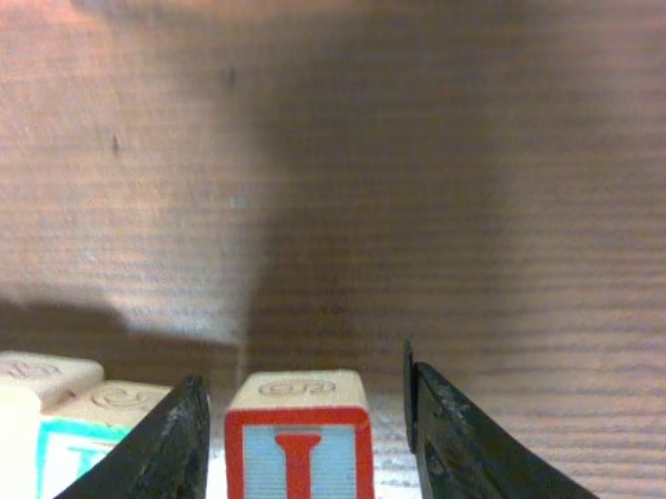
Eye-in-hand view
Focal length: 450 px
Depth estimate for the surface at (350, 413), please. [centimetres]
9.2
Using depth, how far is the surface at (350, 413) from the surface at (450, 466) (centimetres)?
2.4
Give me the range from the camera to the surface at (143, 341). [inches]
4.8
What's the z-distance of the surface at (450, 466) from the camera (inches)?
2.9
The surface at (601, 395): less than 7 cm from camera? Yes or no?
no
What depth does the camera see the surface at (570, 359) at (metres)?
0.122
